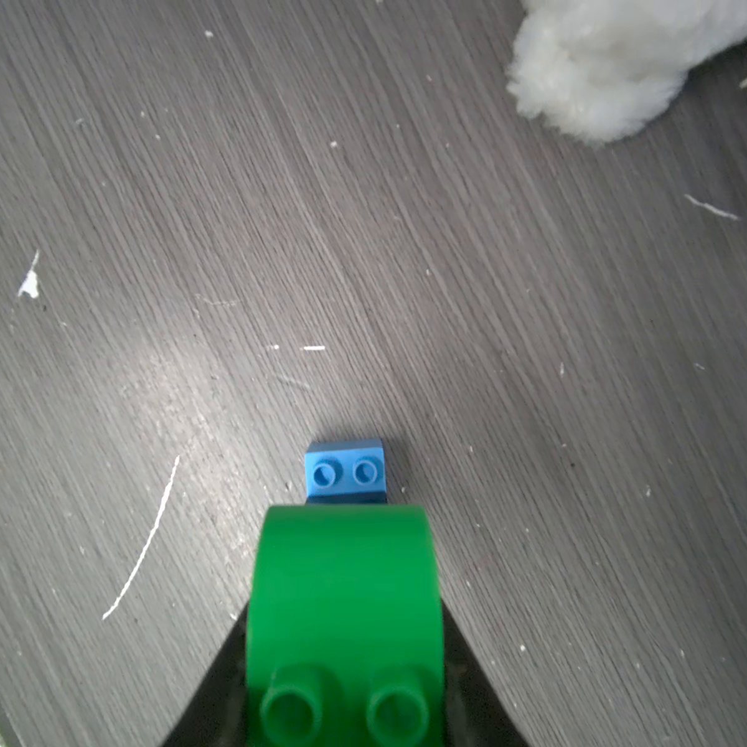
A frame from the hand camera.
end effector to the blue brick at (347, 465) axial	2.7 inches.
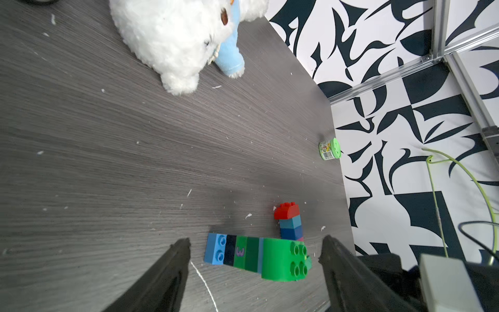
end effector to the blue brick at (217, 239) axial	3.2 inches.
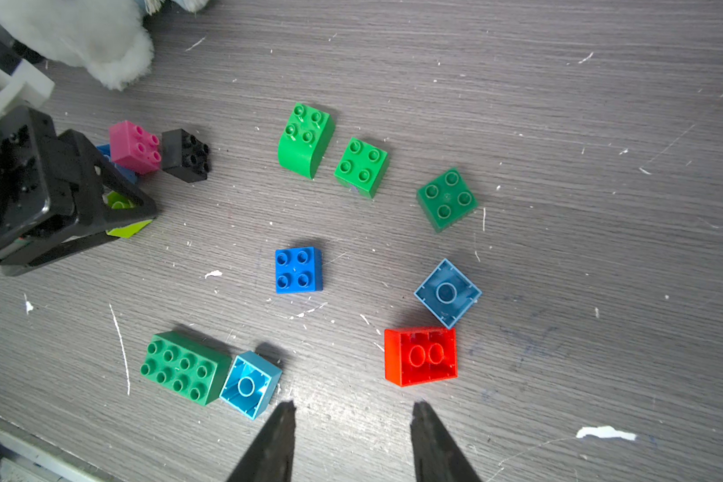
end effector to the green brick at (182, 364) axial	4.1 inches.
